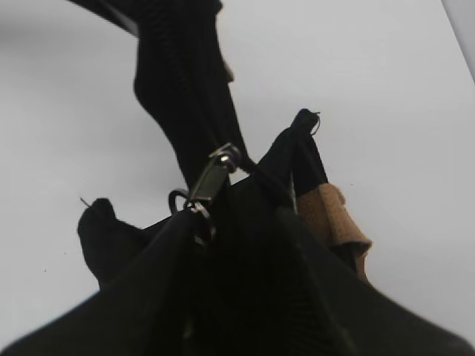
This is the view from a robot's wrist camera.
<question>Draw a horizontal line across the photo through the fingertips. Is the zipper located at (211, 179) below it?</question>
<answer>no</answer>
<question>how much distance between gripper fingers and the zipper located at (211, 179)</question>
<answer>0.9 in</answer>
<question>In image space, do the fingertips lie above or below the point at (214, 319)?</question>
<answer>above</answer>
